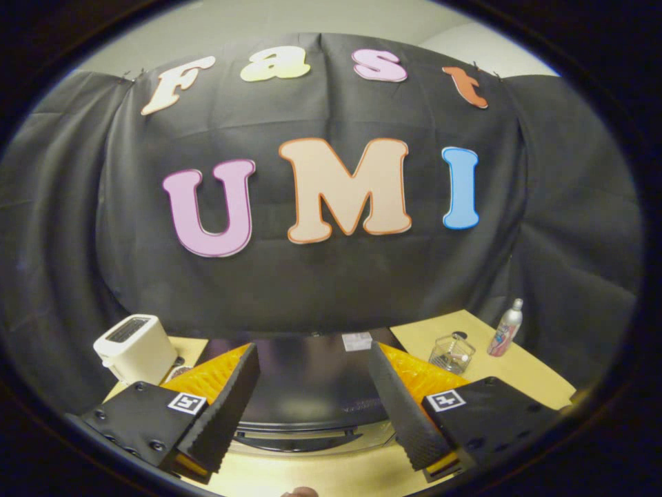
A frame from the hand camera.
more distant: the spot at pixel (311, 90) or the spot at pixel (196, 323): the spot at pixel (196, 323)
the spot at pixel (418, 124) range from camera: 563 millimeters
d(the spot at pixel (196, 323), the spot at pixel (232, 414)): 726 millimeters
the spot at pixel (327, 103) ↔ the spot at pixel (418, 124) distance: 287 millimeters
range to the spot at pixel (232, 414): 66 millimeters
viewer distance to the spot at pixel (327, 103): 523 millimeters
